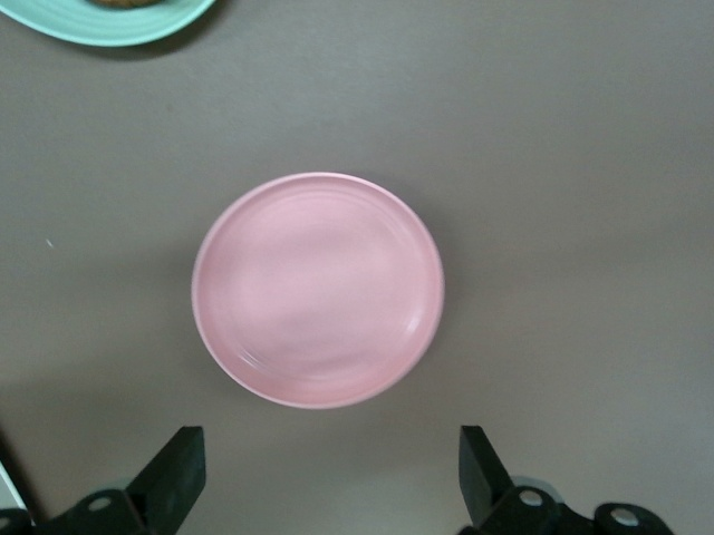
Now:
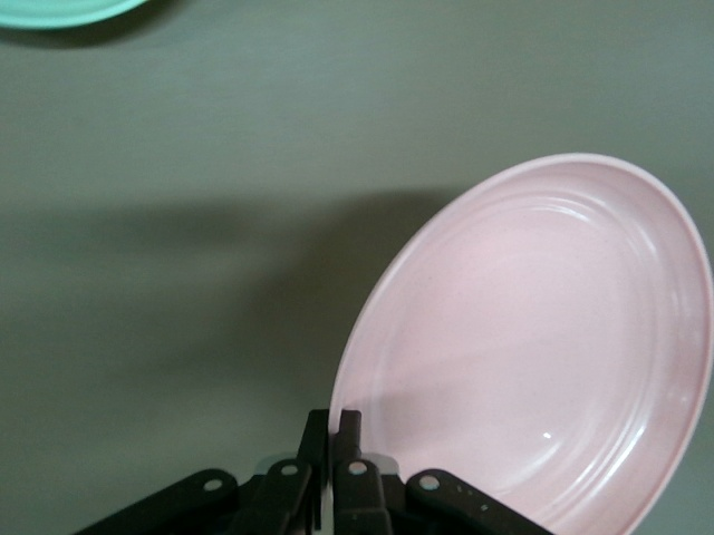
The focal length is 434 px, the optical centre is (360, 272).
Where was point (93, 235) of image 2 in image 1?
[189, 191]
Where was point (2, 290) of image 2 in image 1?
[134, 239]
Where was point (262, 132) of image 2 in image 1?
[301, 95]
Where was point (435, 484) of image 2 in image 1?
on the gripper
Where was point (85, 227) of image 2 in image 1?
[183, 186]
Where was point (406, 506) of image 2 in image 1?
on the gripper
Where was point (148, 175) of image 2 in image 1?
[222, 141]
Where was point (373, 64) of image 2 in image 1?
[380, 26]
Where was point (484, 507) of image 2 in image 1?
on the gripper
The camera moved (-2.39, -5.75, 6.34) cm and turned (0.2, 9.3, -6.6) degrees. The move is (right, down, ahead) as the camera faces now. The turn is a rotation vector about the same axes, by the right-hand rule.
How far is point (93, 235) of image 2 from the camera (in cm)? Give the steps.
In image 1: (189, 191)
Lens distortion: small
Without the rotation = (189, 191) rotated by (-0.2, -9.3, 6.6) degrees = (113, 161)
Disparity in y = 161 - 235 = -74 px
Pixels from centre = 161 - 272 = -111 px
Depth = (focal length * move down - pixels from centre * move ahead) / disparity = (434 * (-5.75) - (-111) * 6.34) / (-74) = (-2495.5 - (-703.74)) / (-74) = -1791.76 / (-74) = 24.2 cm
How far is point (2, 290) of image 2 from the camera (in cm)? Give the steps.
In image 1: (134, 239)
Lens distortion: small
Without the rotation = (134, 239) rotated by (-0.2, -9.3, 6.6) degrees = (42, 204)
Disparity in y = 204 - 290 = -86 px
Pixels from centre = 204 - 272 = -68 px
Depth = (focal length * move down - pixels from centre * move ahead) / disparity = (434 * (-5.75) - (-68) * 6.34) / (-86) = (-2495.5 - (-431.12)) / (-86) = -2064.38 / (-86) = 24.0 cm
